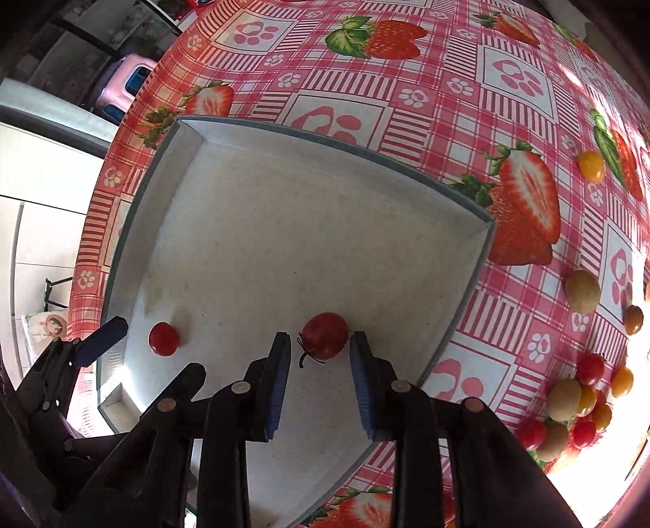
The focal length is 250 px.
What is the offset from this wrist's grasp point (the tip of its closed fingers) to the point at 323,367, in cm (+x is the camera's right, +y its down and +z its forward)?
(0.1, 1.2, -0.1)

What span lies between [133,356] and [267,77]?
27.1 centimetres

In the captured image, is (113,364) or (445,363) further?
(113,364)

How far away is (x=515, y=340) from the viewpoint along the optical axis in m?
0.103

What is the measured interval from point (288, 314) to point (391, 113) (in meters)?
0.138

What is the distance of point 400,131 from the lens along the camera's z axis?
126 millimetres

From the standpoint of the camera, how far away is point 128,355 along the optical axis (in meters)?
0.176

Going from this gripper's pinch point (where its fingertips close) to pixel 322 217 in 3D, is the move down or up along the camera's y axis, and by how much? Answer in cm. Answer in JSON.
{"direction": "up", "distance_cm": 6.9}

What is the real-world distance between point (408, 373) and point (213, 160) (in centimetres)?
18.8

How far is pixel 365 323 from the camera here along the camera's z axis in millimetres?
124

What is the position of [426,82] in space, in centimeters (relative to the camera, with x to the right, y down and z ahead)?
(7.4, -13.4, 12.1)

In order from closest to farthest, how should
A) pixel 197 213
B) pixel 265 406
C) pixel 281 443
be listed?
pixel 265 406, pixel 281 443, pixel 197 213

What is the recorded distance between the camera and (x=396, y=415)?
2.65 inches

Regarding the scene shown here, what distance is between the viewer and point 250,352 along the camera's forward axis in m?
0.140

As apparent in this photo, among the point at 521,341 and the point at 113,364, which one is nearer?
the point at 521,341

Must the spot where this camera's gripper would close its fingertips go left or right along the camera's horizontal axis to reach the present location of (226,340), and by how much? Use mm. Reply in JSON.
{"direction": "left", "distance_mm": 59}

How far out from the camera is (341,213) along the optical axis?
13.1cm

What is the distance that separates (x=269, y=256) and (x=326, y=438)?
11.3 centimetres

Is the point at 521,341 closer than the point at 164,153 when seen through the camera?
Yes

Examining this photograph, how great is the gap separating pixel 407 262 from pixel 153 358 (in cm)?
20.0

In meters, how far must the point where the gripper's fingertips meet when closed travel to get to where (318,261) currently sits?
0.045

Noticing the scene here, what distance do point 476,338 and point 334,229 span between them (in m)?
0.097

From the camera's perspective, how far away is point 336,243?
13.0cm

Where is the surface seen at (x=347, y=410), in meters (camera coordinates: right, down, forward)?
(0.016, 0.074, 0.124)

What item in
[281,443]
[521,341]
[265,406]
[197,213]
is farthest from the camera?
[197,213]

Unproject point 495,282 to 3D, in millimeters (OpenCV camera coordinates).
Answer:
(93, 3, 108)

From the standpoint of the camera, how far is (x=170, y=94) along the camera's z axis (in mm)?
148
